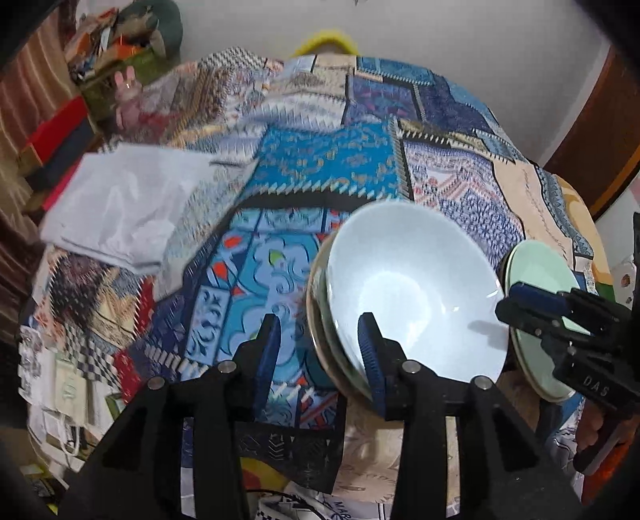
Pixel (x=207, y=334) is how far from the camera? (in cm) ~17.3 centimetres.
Pixel (x=333, y=61) is how far from the camera? (in cm) ~59.6 centimetres.
Pixel (x=294, y=378) is how far from the camera? (in cm) ~16.0 centimetres.
